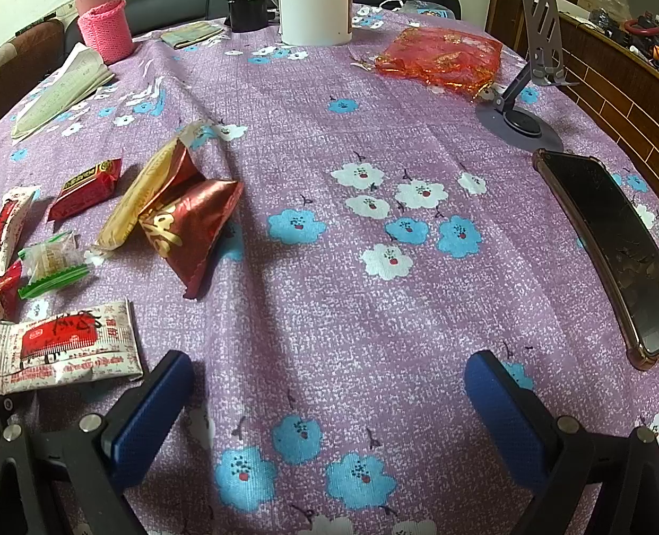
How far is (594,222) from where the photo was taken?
0.143 m

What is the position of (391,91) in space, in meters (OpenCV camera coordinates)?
(0.050, -0.141, 0.232)

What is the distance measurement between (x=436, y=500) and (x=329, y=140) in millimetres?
193

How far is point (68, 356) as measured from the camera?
91 mm

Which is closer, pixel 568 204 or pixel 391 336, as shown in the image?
pixel 391 336

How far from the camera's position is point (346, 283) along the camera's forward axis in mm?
133

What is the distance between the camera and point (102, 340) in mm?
103

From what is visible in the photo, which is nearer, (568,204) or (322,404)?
(322,404)

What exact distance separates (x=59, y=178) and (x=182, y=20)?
1.321 m

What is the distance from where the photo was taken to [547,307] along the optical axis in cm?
12.2

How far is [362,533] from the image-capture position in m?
0.077

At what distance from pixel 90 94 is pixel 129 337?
382 mm

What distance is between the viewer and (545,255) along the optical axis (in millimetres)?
140

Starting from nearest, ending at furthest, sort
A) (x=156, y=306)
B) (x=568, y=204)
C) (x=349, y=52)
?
(x=156, y=306)
(x=568, y=204)
(x=349, y=52)

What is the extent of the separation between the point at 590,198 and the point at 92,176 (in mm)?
313

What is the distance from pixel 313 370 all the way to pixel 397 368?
1.18 inches

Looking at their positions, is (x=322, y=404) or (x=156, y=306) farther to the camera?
(x=156, y=306)

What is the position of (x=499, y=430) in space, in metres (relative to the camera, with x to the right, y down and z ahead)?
(0.048, 0.047, 0.075)

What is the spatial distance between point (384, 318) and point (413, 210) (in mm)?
62

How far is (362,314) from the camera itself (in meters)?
0.124

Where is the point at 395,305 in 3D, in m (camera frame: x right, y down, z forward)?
(0.026, 0.015, 0.127)

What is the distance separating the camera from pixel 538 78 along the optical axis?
0.165 metres

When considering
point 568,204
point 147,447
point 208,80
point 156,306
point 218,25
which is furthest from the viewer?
point 218,25
